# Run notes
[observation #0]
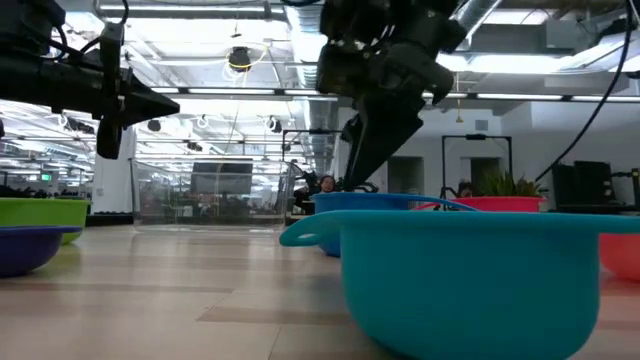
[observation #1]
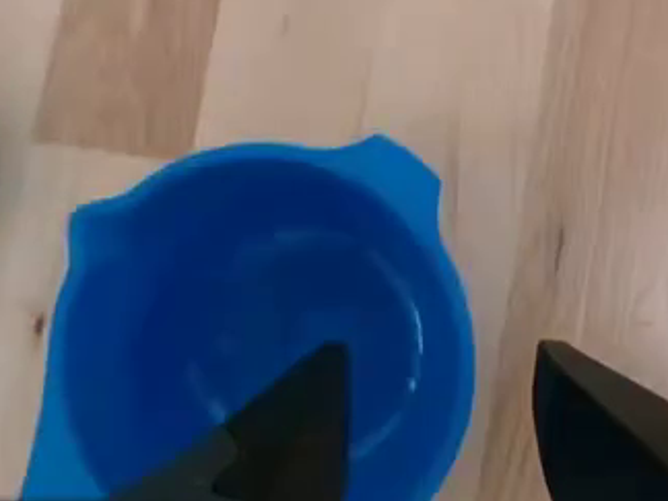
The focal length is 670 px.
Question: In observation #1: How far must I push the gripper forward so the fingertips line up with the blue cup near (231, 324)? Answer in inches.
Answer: 2.0

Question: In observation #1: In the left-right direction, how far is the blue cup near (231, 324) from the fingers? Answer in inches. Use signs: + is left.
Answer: 1.9

